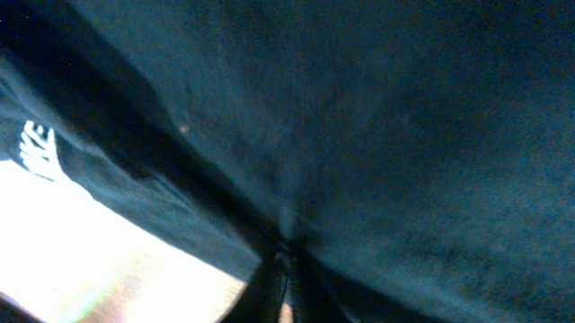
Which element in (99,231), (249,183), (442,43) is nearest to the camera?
(442,43)

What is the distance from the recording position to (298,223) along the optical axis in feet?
0.284

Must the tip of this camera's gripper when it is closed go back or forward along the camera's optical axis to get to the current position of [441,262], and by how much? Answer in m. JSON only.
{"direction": "back", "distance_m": 0.019}

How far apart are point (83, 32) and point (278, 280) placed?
8.7cm

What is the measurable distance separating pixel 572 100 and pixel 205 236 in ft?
0.348

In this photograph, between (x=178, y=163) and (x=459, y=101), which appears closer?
(x=459, y=101)

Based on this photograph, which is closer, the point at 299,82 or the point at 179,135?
the point at 299,82

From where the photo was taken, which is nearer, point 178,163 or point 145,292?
point 178,163

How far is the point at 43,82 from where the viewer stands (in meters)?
0.090

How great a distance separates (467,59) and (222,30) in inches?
1.94

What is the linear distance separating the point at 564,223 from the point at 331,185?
1.96 inches

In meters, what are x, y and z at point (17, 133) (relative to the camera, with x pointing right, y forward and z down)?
(-0.104, 0.112, -0.011)

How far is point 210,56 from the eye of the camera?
0.069 m

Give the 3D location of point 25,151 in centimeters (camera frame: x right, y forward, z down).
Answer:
(-10.1, 11.3, -0.4)

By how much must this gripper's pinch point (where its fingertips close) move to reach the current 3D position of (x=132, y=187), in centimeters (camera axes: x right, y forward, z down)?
(-5.5, 1.0, -2.5)

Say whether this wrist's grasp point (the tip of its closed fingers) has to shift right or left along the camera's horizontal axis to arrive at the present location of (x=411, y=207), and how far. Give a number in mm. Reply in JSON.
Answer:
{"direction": "right", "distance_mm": 31}

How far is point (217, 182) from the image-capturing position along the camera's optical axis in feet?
0.296

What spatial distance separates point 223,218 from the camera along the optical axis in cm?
9.4

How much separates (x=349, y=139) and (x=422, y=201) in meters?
0.023

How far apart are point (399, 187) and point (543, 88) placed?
0.032 metres

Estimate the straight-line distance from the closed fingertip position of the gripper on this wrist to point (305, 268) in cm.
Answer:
1.8

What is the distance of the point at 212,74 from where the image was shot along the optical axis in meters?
0.071

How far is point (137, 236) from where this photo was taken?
0.444 feet

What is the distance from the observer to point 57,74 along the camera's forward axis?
0.296 feet

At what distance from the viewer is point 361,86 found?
0.061 metres

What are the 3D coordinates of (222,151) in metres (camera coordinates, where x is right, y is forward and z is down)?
(-0.018, 0.083, -0.003)

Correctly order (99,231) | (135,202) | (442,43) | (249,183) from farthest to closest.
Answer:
1. (99,231)
2. (135,202)
3. (249,183)
4. (442,43)
